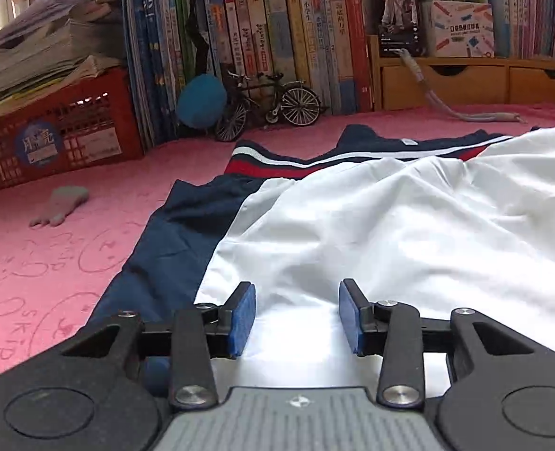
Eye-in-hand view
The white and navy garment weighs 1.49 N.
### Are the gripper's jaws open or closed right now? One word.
Open

### Of the two, the model bicycle at x=277, y=105 and the pink bed cover at x=16, y=279, which one is farther back?
model bicycle

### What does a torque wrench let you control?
It lets you tighten a fastener to a set torque.

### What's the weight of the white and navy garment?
1.49 N

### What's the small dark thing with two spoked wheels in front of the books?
It's a miniature bicycle.

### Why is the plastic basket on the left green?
It's not green, it's red.

### Depth to the surface at x=413, y=57, please. Give it in centimeters. Just the number.
47.6

